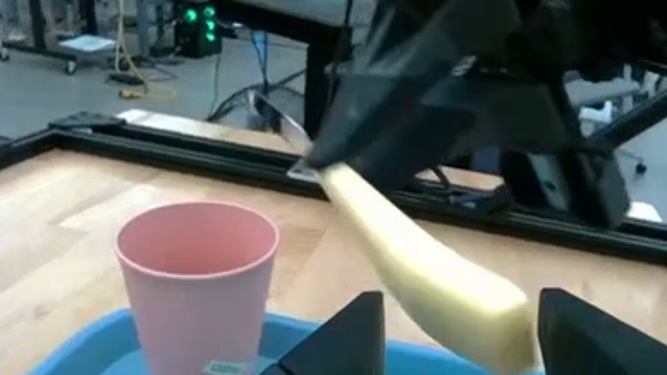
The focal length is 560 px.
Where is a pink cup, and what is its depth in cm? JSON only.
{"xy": [196, 246], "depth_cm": 33.0}
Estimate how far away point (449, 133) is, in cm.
18.4
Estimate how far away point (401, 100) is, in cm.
17.1
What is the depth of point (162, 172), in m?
0.627
